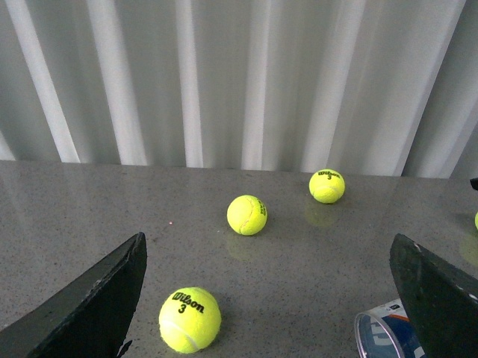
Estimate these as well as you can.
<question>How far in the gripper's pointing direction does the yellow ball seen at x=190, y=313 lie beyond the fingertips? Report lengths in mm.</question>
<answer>125mm</answer>
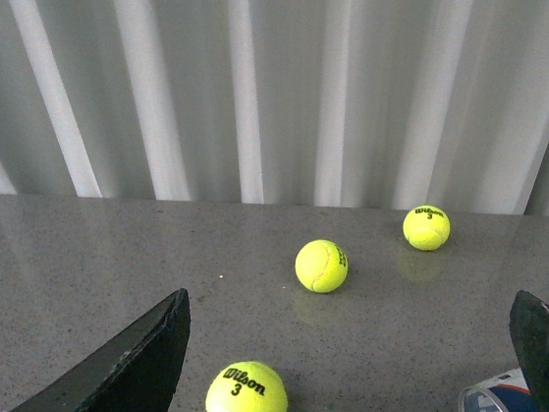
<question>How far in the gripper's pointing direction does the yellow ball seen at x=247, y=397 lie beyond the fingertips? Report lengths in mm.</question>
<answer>123mm</answer>
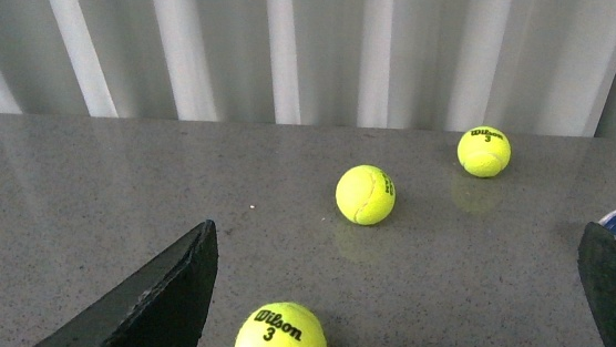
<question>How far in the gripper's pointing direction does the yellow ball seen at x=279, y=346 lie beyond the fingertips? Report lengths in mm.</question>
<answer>121mm</answer>
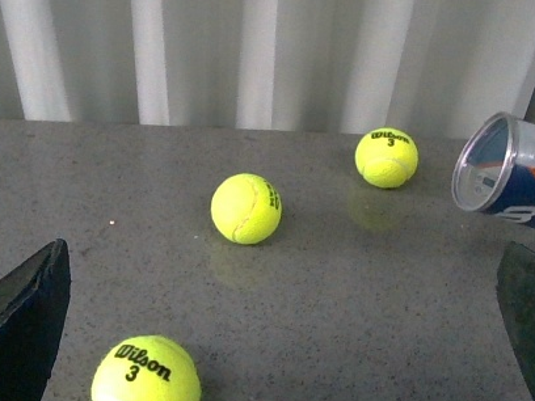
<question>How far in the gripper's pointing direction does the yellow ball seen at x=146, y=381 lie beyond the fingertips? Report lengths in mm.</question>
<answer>124mm</answer>
